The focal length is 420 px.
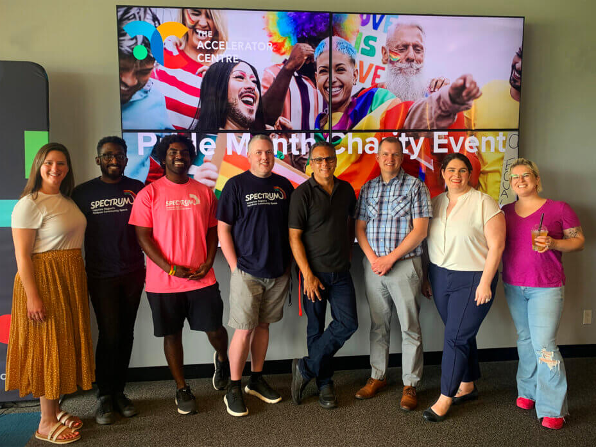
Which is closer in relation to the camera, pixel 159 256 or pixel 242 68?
pixel 159 256

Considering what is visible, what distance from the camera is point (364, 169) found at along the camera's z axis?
3.13 m

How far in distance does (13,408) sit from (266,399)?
169 cm

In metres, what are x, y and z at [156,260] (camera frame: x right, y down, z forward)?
(-0.84, 0.22, 2.50)

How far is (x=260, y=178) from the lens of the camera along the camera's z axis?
2.62 metres

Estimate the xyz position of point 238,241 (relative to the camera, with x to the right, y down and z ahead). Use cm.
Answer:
(-36, 11, 258)

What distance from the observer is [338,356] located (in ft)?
11.0

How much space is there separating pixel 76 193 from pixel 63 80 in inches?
39.4

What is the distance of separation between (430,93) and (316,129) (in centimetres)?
90

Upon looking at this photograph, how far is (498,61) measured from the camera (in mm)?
3177

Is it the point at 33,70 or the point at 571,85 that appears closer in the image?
the point at 33,70

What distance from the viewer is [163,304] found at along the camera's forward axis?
2561mm

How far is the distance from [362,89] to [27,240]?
2356 mm

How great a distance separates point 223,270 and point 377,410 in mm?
1461

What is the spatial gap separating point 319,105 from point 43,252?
2.01 m

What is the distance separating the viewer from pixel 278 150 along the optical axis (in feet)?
10.0

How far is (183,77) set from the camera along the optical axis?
2.95m

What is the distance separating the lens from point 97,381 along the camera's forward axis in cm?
262

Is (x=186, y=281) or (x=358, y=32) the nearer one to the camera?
(x=186, y=281)

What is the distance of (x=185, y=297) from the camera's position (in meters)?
2.60

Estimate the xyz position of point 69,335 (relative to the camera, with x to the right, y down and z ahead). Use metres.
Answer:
(-1.28, 0.63, 2.36)
